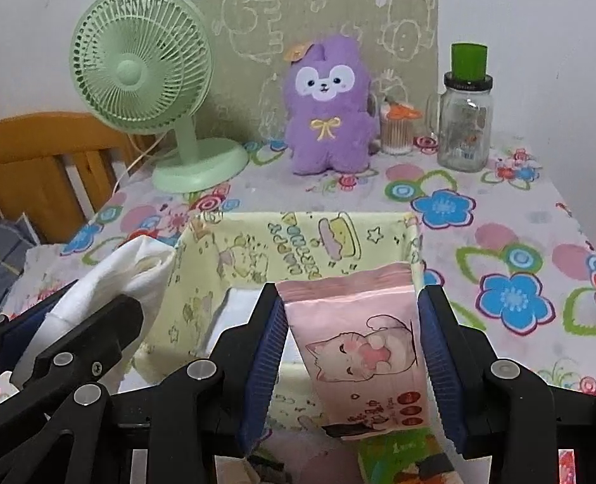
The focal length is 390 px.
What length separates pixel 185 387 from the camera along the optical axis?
0.256 feet

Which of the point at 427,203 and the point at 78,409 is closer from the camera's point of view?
the point at 78,409

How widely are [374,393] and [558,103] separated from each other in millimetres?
687

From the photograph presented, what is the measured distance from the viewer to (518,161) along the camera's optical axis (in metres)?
0.539

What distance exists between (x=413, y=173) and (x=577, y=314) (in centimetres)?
32.0

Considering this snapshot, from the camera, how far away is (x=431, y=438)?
0.226 metres

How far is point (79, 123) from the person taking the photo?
0.726 metres

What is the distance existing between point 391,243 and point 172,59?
35.1 cm

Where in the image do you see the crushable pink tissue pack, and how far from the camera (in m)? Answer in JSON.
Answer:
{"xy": [362, 352], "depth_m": 0.119}

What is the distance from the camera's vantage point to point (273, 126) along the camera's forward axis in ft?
2.297

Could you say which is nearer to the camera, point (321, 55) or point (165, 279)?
point (165, 279)

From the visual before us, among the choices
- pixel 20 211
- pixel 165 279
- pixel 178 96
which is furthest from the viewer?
pixel 20 211

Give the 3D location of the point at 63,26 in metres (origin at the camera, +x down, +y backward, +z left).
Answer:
(-0.426, -0.625, 0.518)

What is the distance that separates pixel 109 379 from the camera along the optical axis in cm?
12.5

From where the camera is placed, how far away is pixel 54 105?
29.08 inches

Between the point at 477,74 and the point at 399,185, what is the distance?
19.1cm

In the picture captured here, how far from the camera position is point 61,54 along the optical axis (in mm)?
662

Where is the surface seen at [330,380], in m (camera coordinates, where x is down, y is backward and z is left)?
(0.047, -0.127, -0.010)
